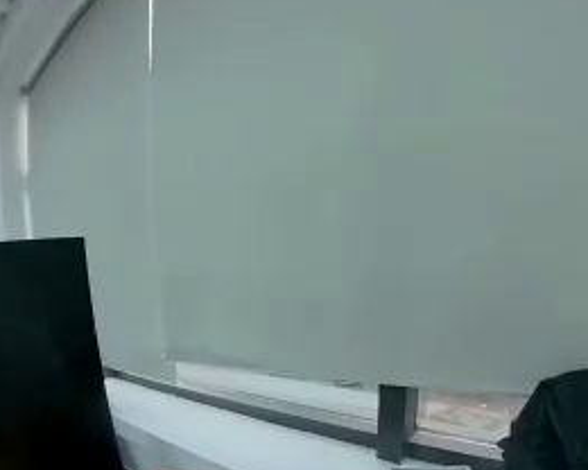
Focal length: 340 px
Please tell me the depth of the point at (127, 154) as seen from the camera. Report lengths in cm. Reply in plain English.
The range from the camera to the point at (127, 154) is 142.0 cm.
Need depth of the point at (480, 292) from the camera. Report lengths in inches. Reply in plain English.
Measured from the camera, the point at (480, 292) is 27.1 in away.
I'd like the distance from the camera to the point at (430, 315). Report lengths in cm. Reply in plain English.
The point at (430, 315) is at a depth of 73.5 cm.
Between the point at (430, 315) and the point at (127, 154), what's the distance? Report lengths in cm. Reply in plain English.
Straight-line distance, the point at (430, 315) to the point at (127, 154): 131.7 cm.
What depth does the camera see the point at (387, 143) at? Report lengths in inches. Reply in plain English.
From the lens, the point at (387, 143) is about 32.1 in away.
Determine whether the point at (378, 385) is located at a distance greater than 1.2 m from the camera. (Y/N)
N
